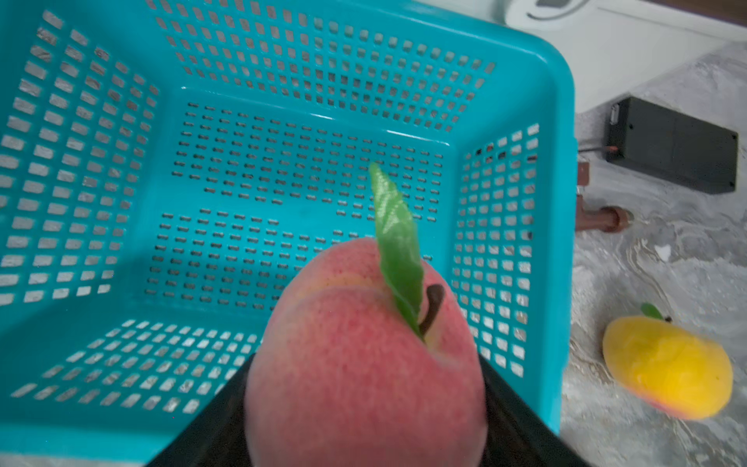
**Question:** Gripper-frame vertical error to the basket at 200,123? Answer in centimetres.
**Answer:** It's 5.4 cm up in the gripper's frame.

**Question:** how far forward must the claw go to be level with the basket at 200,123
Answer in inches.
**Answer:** That'd be 7.5 in.

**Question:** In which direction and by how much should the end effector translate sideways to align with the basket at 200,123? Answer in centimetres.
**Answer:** 15.3 cm to the left.

